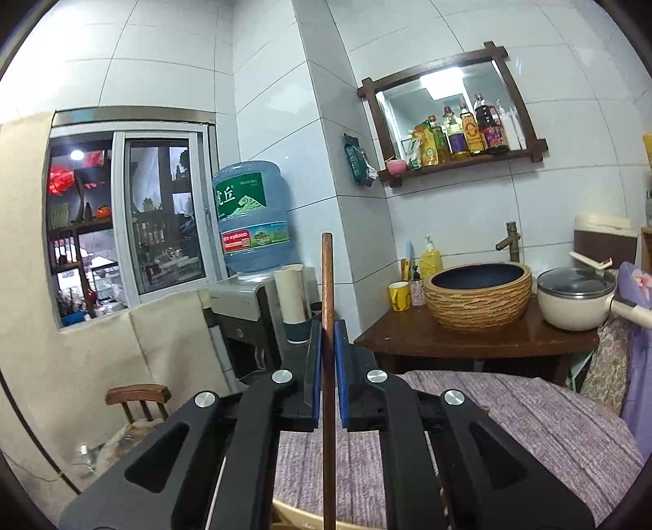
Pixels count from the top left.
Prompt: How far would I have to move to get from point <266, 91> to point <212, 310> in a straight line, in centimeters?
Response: Roughly 96.7cm.

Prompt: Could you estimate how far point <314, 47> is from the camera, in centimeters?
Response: The depth is 80.6cm.

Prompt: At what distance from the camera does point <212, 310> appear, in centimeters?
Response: The depth is 89.2cm.

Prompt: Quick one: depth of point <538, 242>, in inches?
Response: Roughly 29.0in.

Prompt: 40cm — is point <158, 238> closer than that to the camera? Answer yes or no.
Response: no

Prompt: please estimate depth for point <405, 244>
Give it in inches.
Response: That's 43.7in.

